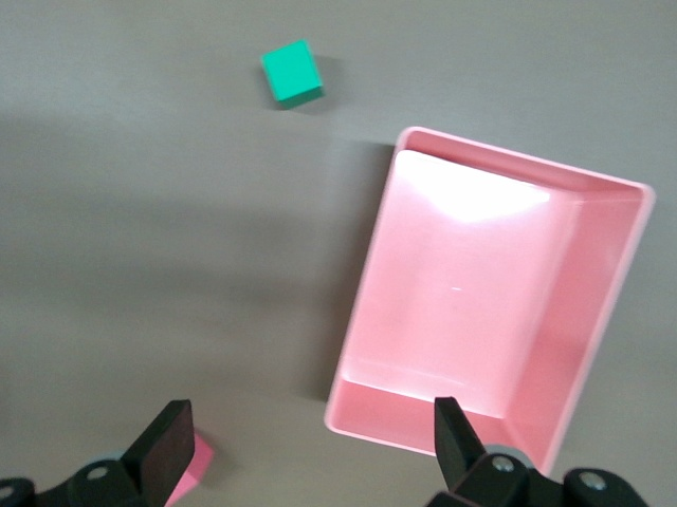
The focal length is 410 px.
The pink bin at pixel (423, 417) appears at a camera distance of 19.3 inches.
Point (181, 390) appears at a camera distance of 21.3 inches.
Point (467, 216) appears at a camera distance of 19.1 inches.
